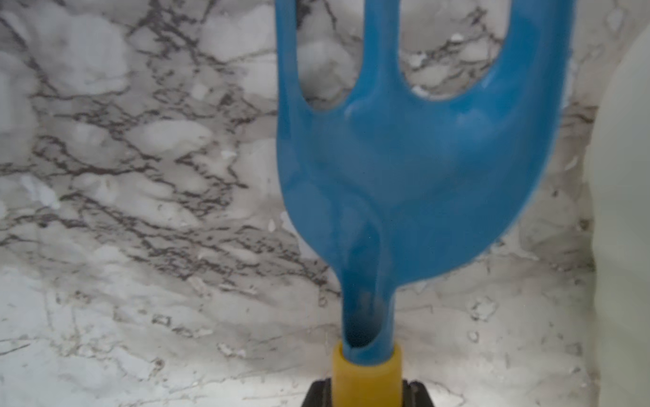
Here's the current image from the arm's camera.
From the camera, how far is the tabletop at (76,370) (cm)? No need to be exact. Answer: About 13 centimeters from the camera.
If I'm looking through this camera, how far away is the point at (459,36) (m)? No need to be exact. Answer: That's 0.09 meters.
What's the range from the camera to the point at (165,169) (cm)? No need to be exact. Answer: It's roughly 11 centimeters from the lens.
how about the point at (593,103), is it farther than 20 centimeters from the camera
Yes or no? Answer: no
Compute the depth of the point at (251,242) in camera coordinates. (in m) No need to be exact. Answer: Close to 0.11 meters.
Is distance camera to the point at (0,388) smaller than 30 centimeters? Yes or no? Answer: yes
